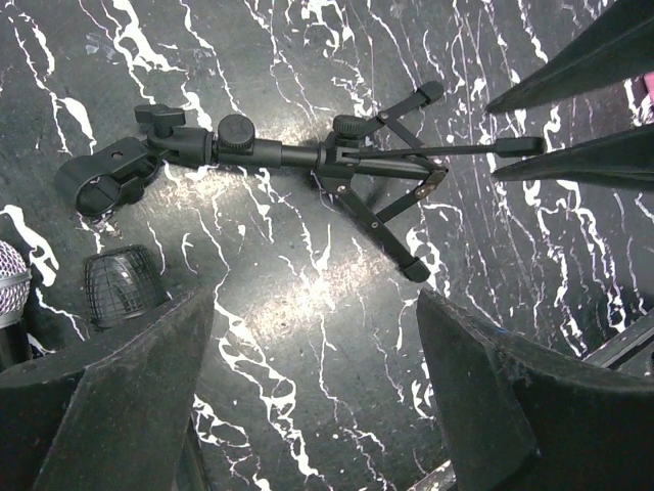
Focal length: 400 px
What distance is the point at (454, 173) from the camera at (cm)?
33.7
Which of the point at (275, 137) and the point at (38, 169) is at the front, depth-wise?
point at (38, 169)
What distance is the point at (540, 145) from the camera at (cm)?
19.0
